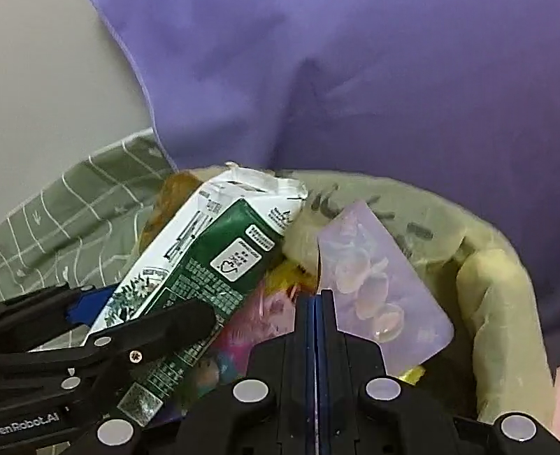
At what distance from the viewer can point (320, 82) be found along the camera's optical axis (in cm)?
27.3

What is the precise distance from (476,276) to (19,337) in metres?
0.209

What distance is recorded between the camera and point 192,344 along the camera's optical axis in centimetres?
17.7

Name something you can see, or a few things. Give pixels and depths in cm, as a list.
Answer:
- purple pillow (485, 29): 25.1 cm
- bag (506, 308): 13.9 cm

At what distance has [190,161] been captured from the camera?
0.337m

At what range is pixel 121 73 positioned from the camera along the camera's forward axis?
39.3cm

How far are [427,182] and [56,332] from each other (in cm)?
26.2

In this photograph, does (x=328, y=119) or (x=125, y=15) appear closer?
(x=328, y=119)

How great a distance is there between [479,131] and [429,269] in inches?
6.48

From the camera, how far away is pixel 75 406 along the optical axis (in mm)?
122

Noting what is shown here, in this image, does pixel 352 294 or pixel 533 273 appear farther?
pixel 533 273

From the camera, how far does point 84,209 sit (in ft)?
1.380

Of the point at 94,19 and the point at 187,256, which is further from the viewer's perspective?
the point at 94,19

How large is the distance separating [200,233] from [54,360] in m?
0.081

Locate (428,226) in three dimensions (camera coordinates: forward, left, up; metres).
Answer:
(0.174, -0.062, 0.000)

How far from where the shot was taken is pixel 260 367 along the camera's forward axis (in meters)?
0.093

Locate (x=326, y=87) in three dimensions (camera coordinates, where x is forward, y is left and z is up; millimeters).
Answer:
(274, -30, 92)

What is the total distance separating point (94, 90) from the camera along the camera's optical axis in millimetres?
400
